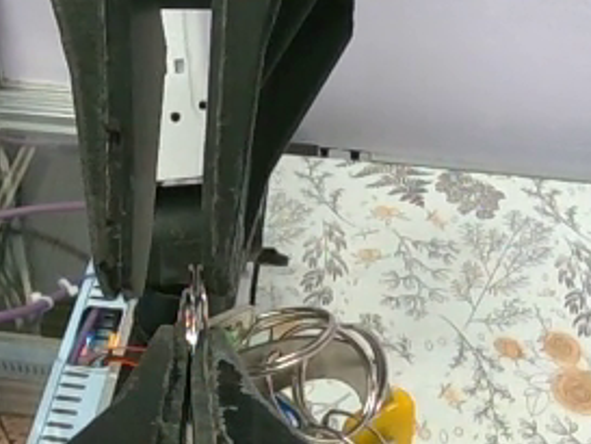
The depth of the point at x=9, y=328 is 60.6 cm.
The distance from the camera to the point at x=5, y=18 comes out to 79.1 cm.
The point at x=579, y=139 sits 85.1 cm from the camera.
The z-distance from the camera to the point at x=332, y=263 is 68.6 cm.
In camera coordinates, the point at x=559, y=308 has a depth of 67.0 cm.
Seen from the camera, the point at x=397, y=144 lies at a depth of 86.6 cm.
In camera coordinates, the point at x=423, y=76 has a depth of 81.5 cm.
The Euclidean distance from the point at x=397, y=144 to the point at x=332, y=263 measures 22.3 cm.
